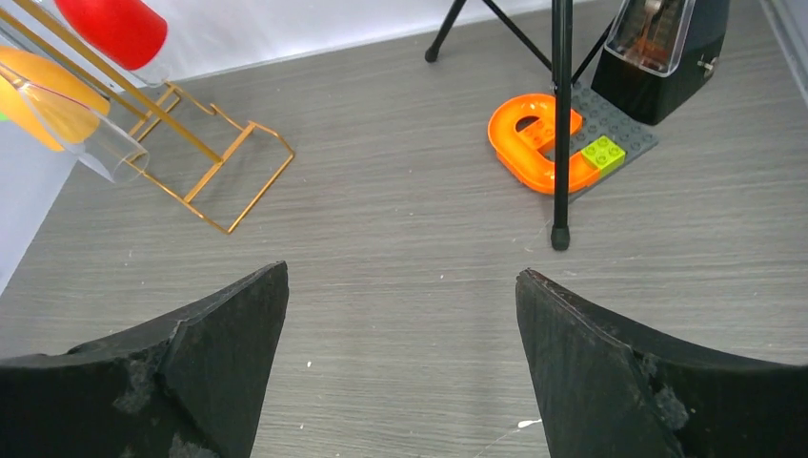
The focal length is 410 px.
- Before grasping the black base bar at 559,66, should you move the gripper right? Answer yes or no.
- yes
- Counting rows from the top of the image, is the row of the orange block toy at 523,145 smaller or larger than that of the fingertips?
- smaller
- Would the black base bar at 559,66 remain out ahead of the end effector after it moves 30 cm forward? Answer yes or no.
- no
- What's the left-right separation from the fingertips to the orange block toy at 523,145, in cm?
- right 13 cm
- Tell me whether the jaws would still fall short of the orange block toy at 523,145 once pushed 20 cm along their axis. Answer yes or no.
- yes
